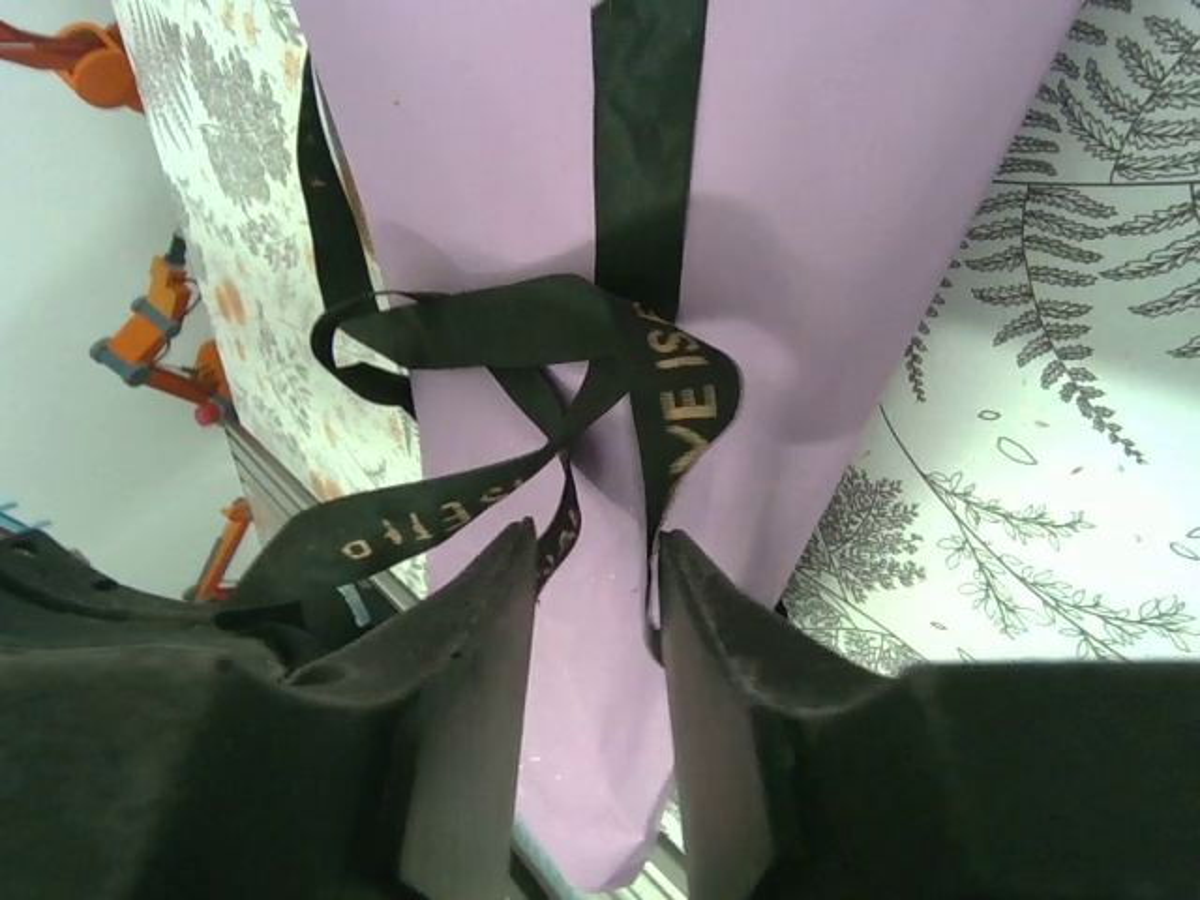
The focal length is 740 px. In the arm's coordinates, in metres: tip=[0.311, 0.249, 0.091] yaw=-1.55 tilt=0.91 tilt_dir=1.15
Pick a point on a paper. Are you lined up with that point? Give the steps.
Paper: at (844, 225)
Going straight down, the gripper lands at: (746, 464)
Gap right in the picture ~ 0.014 m
Gap up in the picture ~ 0.059 m
Picture right, in the arm's axes = (cos(yaw), sin(yaw)) = (cos(-1.55), sin(-1.55)) = (0.021, -1.000)
Picture up, in the arm's axes = (-sin(yaw), cos(yaw)) = (1.000, 0.021)
Move = gap right * picture right + gap up * picture up = 0.014 * (0.021, -1.000) + 0.059 * (1.000, 0.021) = (0.059, -0.013) m
Target = tip + move = (0.311, 0.249) + (0.059, -0.013) = (0.370, 0.236) m
Length of the move = sqrt(0.059**2 + (-0.013)**2) = 0.060 m
Lined up (within 0.02 m)? 0.060 >= 0.02, so no
